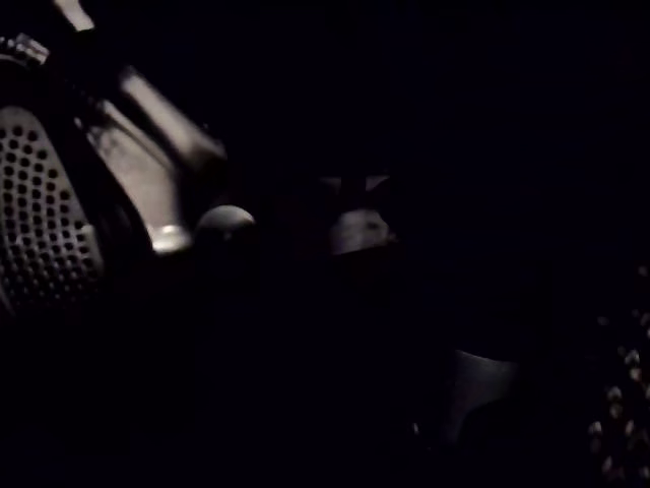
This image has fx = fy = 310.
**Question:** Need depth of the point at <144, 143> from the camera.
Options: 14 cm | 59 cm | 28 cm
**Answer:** 14 cm

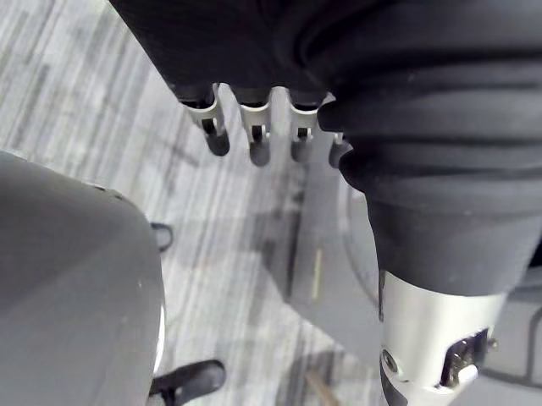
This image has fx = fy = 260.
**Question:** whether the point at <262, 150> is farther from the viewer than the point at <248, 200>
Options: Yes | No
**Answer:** No

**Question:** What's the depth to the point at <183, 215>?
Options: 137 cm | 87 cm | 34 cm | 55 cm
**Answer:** 55 cm

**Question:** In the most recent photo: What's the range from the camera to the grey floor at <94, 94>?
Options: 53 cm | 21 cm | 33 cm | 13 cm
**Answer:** 53 cm

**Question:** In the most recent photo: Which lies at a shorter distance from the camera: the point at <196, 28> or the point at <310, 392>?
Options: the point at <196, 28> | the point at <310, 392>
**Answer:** the point at <196, 28>

